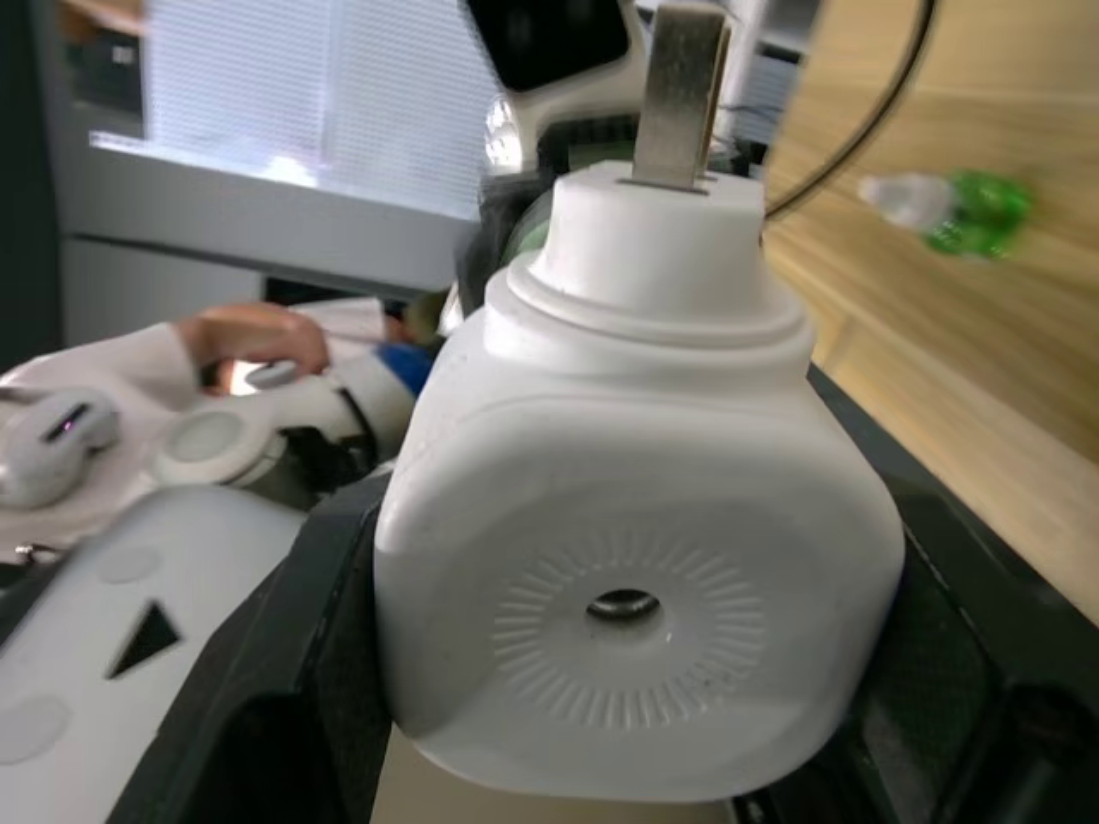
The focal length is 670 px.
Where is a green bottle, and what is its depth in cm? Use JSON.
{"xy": [967, 213], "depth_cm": 34.4}
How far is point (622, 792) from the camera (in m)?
0.08
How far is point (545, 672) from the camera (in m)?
0.08
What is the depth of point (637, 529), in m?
0.07
